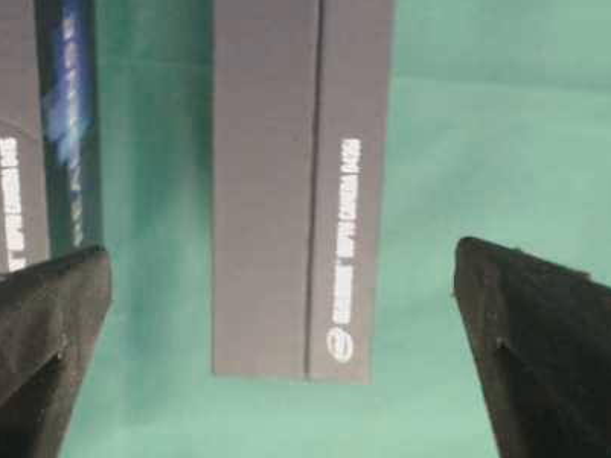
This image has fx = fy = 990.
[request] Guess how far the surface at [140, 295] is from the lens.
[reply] 16.3 in, roughly.
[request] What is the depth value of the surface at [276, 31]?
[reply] Roughly 11.2 in from the viewpoint.
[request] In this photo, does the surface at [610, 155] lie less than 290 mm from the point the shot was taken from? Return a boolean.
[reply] False
